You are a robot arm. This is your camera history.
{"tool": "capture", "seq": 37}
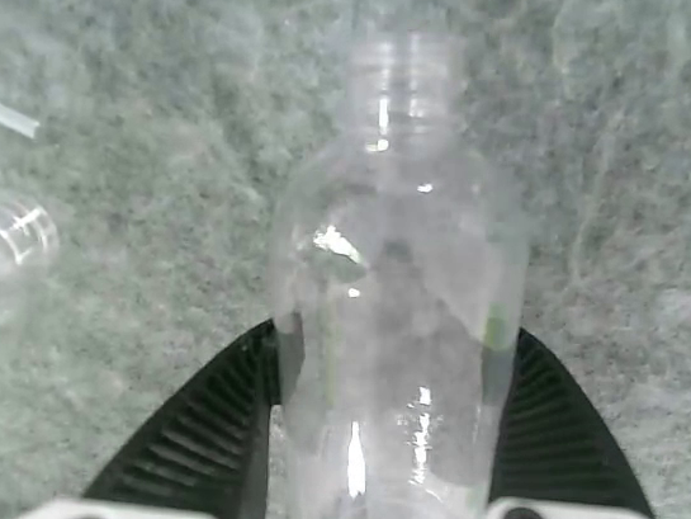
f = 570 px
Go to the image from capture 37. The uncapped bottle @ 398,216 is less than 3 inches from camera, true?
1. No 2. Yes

1.

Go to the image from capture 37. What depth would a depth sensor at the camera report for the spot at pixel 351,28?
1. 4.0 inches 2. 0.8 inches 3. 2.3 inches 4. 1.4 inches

1.

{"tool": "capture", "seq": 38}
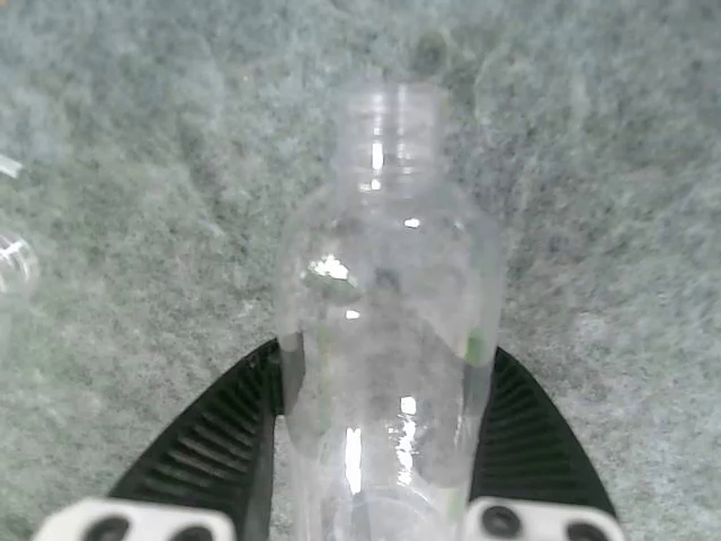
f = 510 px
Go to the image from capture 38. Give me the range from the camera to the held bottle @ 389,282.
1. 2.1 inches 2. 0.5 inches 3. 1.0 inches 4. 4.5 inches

4.

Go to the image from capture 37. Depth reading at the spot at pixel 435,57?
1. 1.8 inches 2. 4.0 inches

2.

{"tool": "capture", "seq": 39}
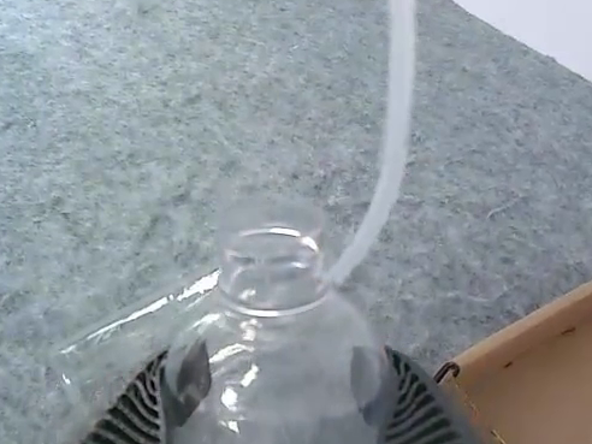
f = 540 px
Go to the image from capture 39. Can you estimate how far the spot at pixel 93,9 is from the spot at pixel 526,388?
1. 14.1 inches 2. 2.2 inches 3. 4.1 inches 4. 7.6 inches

1.

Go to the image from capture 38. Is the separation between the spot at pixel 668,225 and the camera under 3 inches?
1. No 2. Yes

1.

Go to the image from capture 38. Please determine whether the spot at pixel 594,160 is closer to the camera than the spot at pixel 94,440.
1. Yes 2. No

1.

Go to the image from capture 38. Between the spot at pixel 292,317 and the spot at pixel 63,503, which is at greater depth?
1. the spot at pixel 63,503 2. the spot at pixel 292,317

1.

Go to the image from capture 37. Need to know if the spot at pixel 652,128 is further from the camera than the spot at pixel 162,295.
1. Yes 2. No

2.

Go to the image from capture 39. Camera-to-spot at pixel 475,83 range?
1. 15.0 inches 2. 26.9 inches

1.

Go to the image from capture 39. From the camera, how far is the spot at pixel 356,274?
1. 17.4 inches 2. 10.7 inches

2.

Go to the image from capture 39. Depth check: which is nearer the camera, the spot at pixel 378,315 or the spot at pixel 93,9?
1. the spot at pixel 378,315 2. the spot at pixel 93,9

1.

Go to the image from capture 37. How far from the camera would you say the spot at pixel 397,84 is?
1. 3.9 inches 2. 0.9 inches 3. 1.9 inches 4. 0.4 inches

1.

